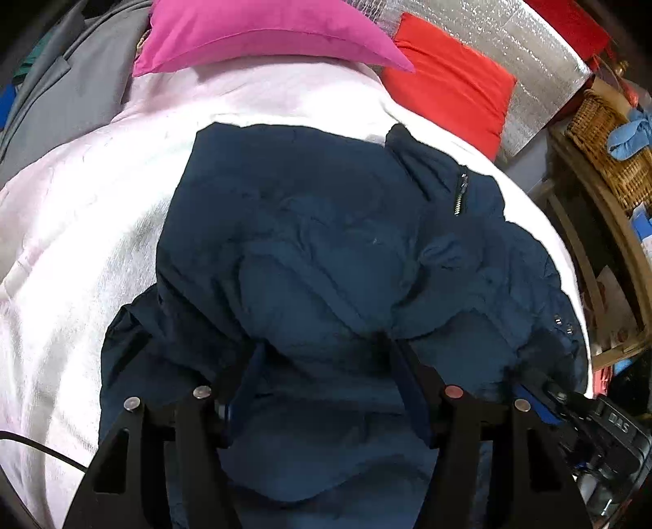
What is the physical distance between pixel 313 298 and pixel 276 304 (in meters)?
0.017

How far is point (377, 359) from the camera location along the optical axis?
0.119m

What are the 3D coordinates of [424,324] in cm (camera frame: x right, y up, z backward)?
(5.1, -2.3, -12.1)

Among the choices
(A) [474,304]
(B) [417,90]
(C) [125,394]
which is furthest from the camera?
(B) [417,90]

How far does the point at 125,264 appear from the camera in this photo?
0.131 meters

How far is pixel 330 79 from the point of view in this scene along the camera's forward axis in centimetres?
28.6

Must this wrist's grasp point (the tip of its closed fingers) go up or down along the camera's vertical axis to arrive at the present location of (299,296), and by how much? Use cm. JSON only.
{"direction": "up", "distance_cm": 2.7}

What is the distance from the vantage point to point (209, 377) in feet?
0.358

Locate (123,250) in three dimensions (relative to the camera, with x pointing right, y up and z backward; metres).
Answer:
(-0.144, 0.021, -0.134)

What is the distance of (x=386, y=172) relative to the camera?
220mm

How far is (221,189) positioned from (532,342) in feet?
0.815

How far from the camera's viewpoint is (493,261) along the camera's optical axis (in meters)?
0.156

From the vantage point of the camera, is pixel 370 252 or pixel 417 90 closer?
pixel 370 252

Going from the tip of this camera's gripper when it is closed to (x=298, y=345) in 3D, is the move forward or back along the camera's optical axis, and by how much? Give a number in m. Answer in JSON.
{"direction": "back", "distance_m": 0.019}

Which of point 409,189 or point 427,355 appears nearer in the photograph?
point 427,355

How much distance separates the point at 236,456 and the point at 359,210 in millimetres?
152

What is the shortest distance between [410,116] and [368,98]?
4.76 inches

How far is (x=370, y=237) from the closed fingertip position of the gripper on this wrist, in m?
0.063

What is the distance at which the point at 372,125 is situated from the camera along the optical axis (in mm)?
341

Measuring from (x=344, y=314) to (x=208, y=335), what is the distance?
2.65 inches

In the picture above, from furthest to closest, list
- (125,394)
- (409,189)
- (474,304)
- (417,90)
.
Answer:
(417,90) > (409,189) > (474,304) > (125,394)

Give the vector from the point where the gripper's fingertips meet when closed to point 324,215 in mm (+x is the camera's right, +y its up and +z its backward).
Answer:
(-1, 70, -3)

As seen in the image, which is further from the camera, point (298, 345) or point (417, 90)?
point (417, 90)

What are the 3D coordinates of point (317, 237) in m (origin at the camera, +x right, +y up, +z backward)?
(-0.004, 0.021, -0.124)

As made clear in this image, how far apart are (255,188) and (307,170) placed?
1.79 inches

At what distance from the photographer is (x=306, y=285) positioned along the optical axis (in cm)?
11.7

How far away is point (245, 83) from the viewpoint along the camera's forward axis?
0.263 meters
